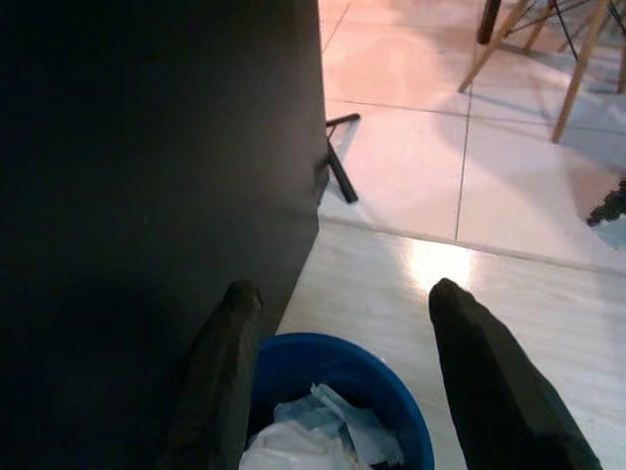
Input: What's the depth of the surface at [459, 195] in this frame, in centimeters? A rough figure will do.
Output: 97 centimeters
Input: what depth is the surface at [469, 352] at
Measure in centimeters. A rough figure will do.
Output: 8 centimeters
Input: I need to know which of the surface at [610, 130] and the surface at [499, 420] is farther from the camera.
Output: the surface at [610, 130]
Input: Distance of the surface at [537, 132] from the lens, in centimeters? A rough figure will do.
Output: 109 centimeters
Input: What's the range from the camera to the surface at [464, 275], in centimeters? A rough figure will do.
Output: 83 centimeters
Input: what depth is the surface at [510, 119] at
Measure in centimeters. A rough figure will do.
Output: 113 centimeters
